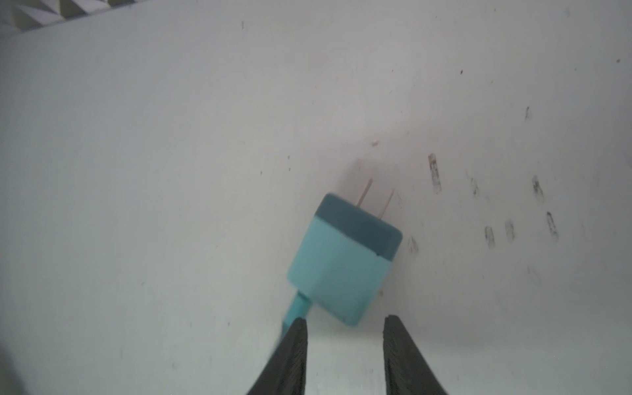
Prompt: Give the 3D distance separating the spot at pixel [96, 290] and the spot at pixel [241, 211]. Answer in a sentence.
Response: The vector from the spot at pixel [96, 290] to the spot at pixel [241, 211] has a length of 4.2 inches.

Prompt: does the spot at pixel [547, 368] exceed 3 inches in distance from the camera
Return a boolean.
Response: True

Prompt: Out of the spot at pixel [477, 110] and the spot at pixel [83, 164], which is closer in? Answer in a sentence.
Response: Of the two, the spot at pixel [477, 110] and the spot at pixel [83, 164], the one nearest the camera is the spot at pixel [477, 110].

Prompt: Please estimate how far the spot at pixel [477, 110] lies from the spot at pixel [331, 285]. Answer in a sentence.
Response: Measured in 3D, the distance from the spot at pixel [477, 110] to the spot at pixel [331, 285] is 4.9 inches.

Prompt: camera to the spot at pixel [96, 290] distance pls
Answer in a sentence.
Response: The spot at pixel [96, 290] has a depth from the camera of 5.6 inches.

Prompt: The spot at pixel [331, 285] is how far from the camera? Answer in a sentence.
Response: From the lens, the spot at pixel [331, 285] is about 3.7 inches away.

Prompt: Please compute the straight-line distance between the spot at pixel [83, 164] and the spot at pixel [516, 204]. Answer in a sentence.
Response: The straight-line distance between the spot at pixel [83, 164] and the spot at pixel [516, 204] is 11.3 inches.

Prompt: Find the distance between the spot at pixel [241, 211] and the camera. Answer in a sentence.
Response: The distance between the lens and the spot at pixel [241, 211] is 5.4 inches.

